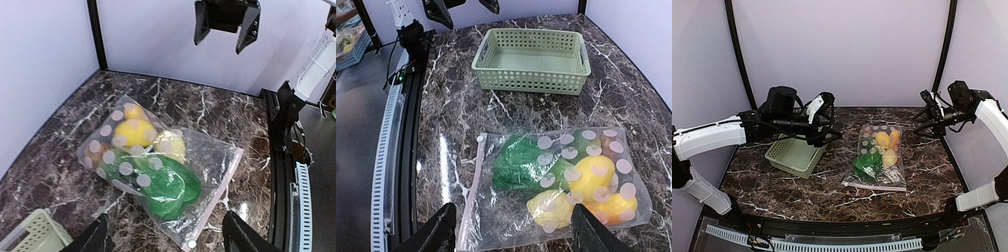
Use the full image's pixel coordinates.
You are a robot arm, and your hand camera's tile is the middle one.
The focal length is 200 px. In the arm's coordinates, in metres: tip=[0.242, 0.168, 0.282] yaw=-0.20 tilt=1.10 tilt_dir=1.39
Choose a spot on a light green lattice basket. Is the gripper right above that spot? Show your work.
Light green lattice basket: at (530, 82)
Going straight down, the gripper lands at: (520, 235)
Offset right in the picture ≈ 0.034 m
Offset up in the picture ≈ 0.346 m
Picture right, in the arm's axes = (cos(yaw), sin(yaw)) = (cos(-0.20), sin(-0.20)) = (0.980, -0.199)
Picture up, in the arm's axes = (-sin(yaw), cos(yaw)) = (0.199, 0.980)
Move = offset right × picture right + offset up × picture up = 0.034 × (0.980, -0.199) + 0.346 × (0.199, 0.980) = (0.102, 0.332) m
New position = tip + move = (0.242, 0.168) + (0.102, 0.332) = (0.344, 0.500) m
Length of the move = √(0.102² + 0.332²) = 0.347 m
Lined up (within 0.02 m)? 0.347 ≥ 0.02, so no
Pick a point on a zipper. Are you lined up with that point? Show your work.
Zipper: at (471, 192)
Going straight down, the gripper lands at: (520, 235)
Offset right in the picture ≈ -0.096 m
Offset up in the picture ≈ 0.085 m
Picture right, in the arm's axes = (cos(yaw), sin(yaw)) = (cos(-0.20), sin(-0.20)) = (0.980, -0.199)
Picture up, in the arm's axes = (-sin(yaw), cos(yaw)) = (0.199, 0.980)
Move = offset right × picture right + offset up × picture up = -0.096 × (0.980, -0.199) + 0.085 × (0.199, 0.980) = (-0.077, 0.102) m
New position = tip + move = (0.242, 0.168) + (-0.077, 0.102) = (0.165, 0.270) m
Length of the move = √((-0.077)² + 0.102²) = 0.128 m
Lined up (within 0.02 m)? 0.128 ≥ 0.02, so no
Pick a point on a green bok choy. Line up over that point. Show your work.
Green bok choy: at (519, 169)
Going straight down, the gripper lands at: (520, 235)
Offset right in the picture ≈ 0.001 m
Offset up in the picture ≈ 0.107 m
Picture right, in the arm's axes = (cos(yaw), sin(yaw)) = (cos(-0.20), sin(-0.20)) = (0.980, -0.199)
Picture up, in the arm's axes = (-sin(yaw), cos(yaw)) = (0.199, 0.980)
Move = offset right × picture right + offset up × picture up = 0.001 × (0.980, -0.199) + 0.107 × (0.199, 0.980) = (0.022, 0.105) m
New position = tip + move = (0.242, 0.168) + (0.022, 0.105) = (0.264, 0.273) m
Length of the move = √(0.022² + 0.105²) = 0.107 m
Lined up already (within 0.02 m)? 0.107 ≥ 0.02, so no
